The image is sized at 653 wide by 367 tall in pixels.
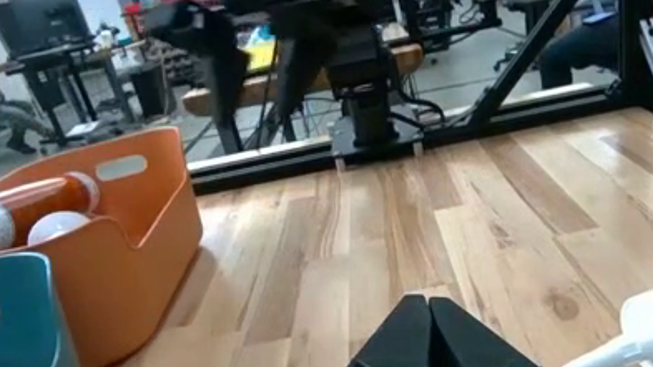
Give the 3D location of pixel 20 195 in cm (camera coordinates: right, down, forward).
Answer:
(-27.5, 1.2, 52.0)

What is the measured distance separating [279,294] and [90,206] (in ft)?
0.855

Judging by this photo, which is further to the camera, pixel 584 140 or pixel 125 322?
pixel 584 140

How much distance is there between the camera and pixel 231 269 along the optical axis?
1.815 ft

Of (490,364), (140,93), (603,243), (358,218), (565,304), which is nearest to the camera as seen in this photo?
(490,364)

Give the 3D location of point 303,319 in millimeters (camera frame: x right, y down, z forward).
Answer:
(-18, 111, 433)

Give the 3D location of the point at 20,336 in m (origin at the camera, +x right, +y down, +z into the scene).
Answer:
(-0.204, 0.104, 0.376)

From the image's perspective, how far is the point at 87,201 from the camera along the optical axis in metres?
0.612

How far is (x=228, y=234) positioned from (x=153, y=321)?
0.190m

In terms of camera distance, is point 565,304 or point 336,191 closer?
point 565,304

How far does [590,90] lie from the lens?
0.756m

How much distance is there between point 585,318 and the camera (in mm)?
341

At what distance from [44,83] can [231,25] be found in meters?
4.503

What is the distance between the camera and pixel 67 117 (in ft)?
14.620

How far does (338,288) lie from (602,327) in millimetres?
219

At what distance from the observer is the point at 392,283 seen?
451mm

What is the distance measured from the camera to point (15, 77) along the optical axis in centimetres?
450.3

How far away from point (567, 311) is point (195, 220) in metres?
0.384

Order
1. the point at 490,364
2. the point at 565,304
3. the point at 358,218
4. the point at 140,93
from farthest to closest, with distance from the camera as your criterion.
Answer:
the point at 140,93 → the point at 358,218 → the point at 565,304 → the point at 490,364

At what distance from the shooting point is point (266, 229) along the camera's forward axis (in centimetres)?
63.1

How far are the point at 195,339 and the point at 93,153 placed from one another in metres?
0.301

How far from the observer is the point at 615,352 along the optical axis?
0.273 m

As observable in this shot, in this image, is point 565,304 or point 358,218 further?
point 358,218
